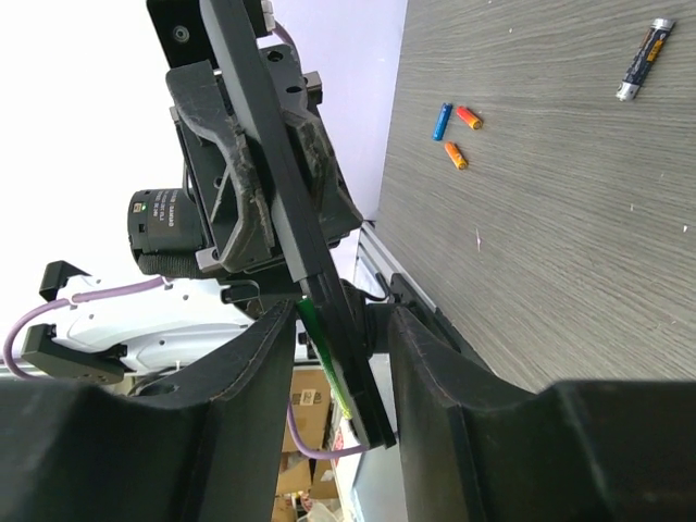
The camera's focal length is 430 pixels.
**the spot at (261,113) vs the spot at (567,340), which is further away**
spot at (567,340)

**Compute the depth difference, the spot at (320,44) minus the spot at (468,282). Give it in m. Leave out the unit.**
0.22

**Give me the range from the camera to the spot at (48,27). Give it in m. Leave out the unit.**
0.57

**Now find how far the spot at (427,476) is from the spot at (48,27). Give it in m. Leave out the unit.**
0.74

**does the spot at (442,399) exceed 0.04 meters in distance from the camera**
yes

